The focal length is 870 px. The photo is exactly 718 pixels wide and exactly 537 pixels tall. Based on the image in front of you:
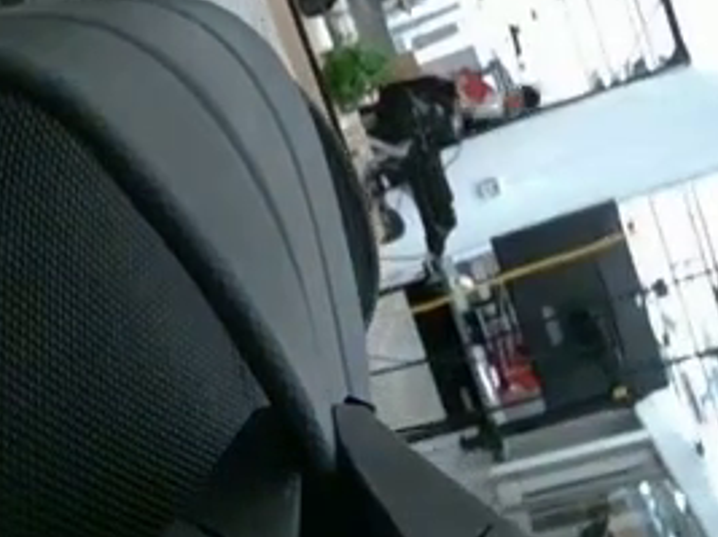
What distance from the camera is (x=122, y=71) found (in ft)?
0.299

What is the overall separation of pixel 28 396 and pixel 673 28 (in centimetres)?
318.0

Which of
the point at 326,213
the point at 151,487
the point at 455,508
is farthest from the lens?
the point at 326,213

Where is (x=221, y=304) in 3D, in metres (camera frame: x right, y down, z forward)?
(-0.014, 0.004, 0.084)

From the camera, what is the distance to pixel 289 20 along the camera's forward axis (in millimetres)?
2373

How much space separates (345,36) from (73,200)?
2.581m

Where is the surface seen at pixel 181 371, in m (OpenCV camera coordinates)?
(-0.024, 0.014, 0.116)

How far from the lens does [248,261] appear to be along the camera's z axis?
90mm

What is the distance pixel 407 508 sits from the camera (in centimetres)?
7.6

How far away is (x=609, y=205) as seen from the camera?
103.85 inches

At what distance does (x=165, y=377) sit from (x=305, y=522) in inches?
1.60

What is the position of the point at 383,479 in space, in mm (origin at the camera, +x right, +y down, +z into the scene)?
(2, 20, 83)

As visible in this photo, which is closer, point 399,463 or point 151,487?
point 399,463

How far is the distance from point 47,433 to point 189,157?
4.6cm

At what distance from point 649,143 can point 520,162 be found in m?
0.431

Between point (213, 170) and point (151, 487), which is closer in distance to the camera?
point (213, 170)

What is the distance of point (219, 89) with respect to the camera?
114mm

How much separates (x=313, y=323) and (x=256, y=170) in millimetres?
21

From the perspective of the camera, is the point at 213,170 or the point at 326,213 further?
the point at 326,213

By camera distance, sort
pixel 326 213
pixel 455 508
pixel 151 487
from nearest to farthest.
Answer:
1. pixel 455 508
2. pixel 151 487
3. pixel 326 213

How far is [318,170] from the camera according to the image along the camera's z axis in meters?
0.145

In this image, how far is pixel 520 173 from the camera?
3282mm

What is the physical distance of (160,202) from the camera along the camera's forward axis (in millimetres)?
81
